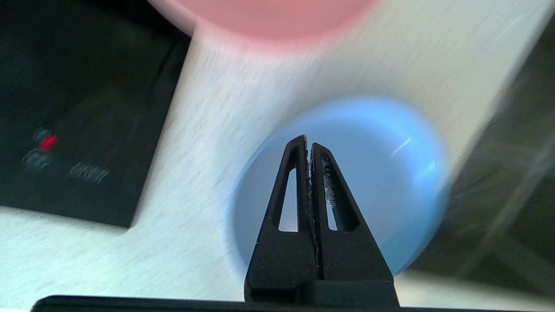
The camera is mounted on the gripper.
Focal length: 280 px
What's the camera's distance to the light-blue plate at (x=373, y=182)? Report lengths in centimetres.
26.6 cm
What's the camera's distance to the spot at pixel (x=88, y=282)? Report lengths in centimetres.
23.1 cm
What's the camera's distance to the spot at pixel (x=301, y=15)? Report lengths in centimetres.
20.4 cm
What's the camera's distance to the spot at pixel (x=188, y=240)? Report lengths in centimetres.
24.4 cm
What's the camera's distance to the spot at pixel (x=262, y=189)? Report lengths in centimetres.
24.3 cm
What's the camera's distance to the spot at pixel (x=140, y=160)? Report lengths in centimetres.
20.8 cm
